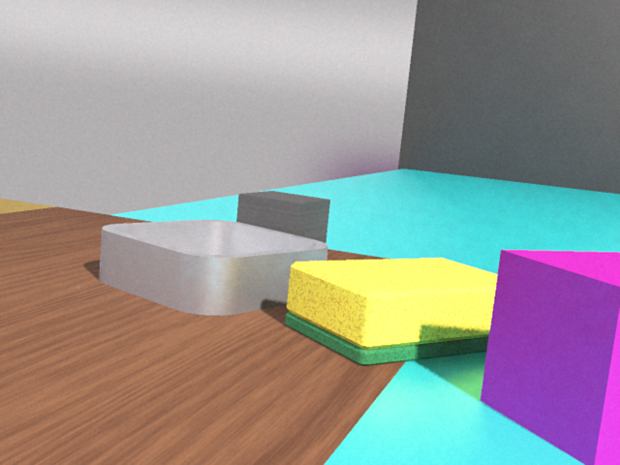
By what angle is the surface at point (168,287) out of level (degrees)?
about 90°

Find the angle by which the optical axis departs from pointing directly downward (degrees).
about 81°

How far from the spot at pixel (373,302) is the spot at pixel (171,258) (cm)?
about 10.2 centimeters

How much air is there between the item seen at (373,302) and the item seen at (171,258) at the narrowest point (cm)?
about 2.3 centimeters

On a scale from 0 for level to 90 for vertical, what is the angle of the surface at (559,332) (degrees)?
about 90°

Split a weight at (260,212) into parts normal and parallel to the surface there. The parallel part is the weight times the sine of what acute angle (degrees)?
about 90°

